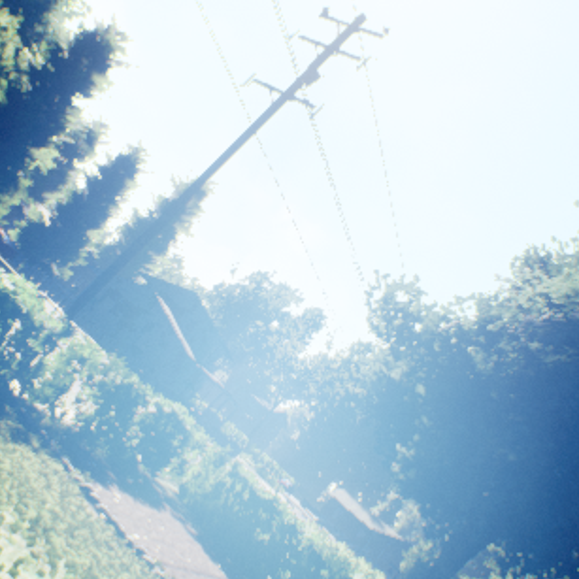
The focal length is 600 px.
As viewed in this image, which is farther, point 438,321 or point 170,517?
point 438,321

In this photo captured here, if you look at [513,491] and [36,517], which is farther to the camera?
[513,491]

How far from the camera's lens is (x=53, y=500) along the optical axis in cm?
835

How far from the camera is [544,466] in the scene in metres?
26.3

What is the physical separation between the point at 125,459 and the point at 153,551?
426 cm

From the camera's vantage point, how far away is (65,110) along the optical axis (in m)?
35.3

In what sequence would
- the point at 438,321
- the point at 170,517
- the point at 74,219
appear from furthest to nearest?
the point at 74,219, the point at 438,321, the point at 170,517

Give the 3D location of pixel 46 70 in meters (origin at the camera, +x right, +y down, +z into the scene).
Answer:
(-14.38, -12.90, 35.79)

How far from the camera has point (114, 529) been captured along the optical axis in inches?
372

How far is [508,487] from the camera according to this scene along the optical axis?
2457 cm

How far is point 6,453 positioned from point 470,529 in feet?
94.6

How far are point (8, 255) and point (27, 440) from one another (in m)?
44.6

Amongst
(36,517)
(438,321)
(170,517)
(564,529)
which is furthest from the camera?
(438,321)

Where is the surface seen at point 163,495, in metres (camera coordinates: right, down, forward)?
(-3.20, 5.20, 15.18)

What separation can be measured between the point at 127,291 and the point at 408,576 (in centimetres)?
4043

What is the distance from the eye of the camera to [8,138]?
116 feet

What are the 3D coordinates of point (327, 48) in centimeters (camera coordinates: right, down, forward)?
(92, -592, 1488)

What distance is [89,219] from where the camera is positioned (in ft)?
181

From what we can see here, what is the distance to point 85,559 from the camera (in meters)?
7.38

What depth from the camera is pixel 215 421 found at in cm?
6597

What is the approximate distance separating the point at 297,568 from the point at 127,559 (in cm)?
624

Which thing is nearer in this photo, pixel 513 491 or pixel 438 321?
pixel 513 491

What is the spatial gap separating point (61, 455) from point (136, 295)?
150ft
